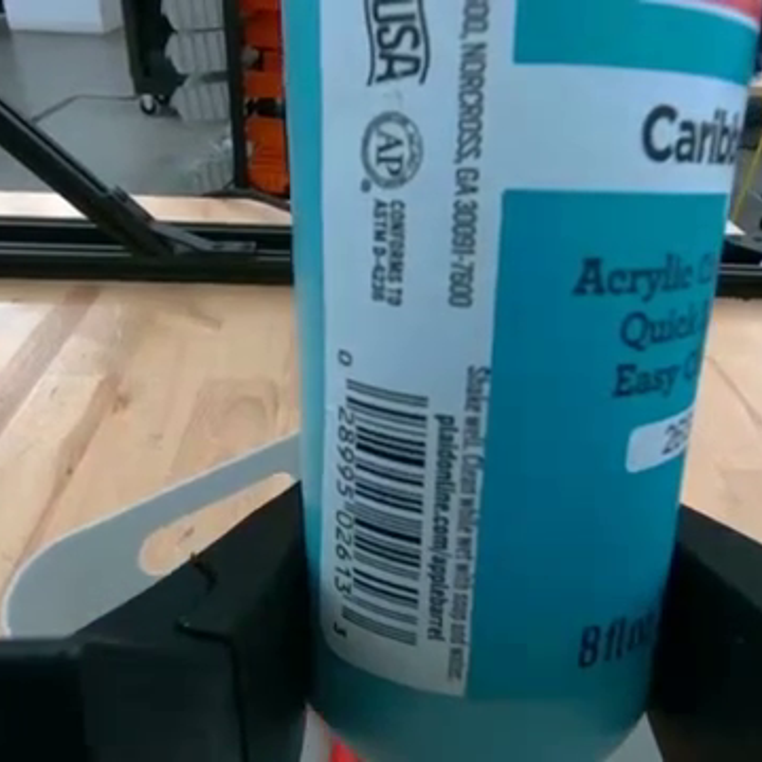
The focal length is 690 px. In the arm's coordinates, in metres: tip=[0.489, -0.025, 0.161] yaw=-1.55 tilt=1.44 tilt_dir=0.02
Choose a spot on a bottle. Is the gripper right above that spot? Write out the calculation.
Bottle: pixel (515, 130)
Going straight down, the gripper lands: below the picture
Offset right in the picture ≈ -0.004 m
Offset up in the picture ≈ -0.028 m (as if seen from straight overhead; perspective puts the point's pixel above the landing spot)
Picture right, in the arm's axes = (cos(yaw), sin(yaw)) = (cos(-1.55), sin(-1.55)) = (0.021, -1.000)
Picture up, in the arm's axes = (-sin(yaw), cos(yaw)) = (1.000, 0.021)
Move = offset right · picture right + offset up · picture up = -0.004 · (0.021, -1.000) + (-0.028) · (1.000, 0.021) = (-0.028, 0.003) m
New position = tip + move = (0.489, -0.025) + (-0.028, 0.003) = (0.461, -0.022) m
Length of the move = √((-0.028)² + 0.003²) = 0.028 m
Lined up (within 0.02 m)? 0.028 ≥ 0.02, so no
